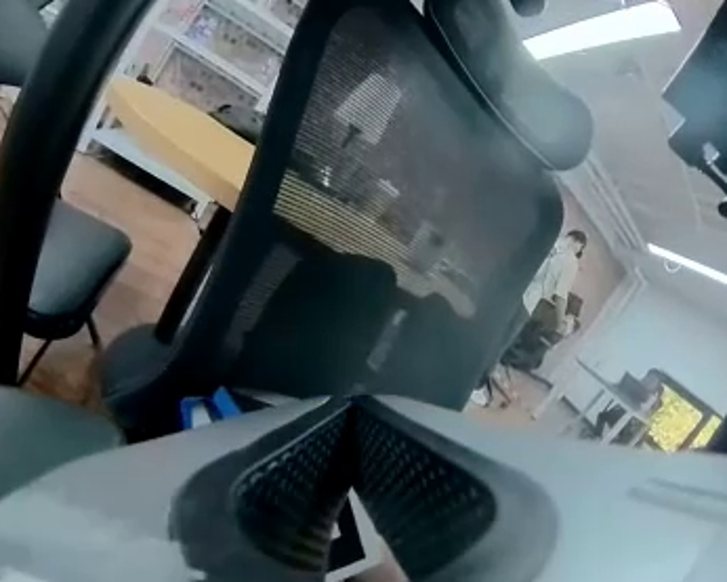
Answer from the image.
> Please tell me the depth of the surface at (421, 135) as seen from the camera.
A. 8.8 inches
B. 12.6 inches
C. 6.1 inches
B.
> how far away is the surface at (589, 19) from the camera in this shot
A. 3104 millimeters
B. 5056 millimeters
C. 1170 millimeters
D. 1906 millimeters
C.
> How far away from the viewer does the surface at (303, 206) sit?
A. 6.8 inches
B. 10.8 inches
B.
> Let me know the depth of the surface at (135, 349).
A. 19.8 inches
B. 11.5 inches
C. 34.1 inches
C.
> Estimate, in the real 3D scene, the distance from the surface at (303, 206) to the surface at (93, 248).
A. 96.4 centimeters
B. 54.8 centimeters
B.
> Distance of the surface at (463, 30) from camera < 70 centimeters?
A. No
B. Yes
B.
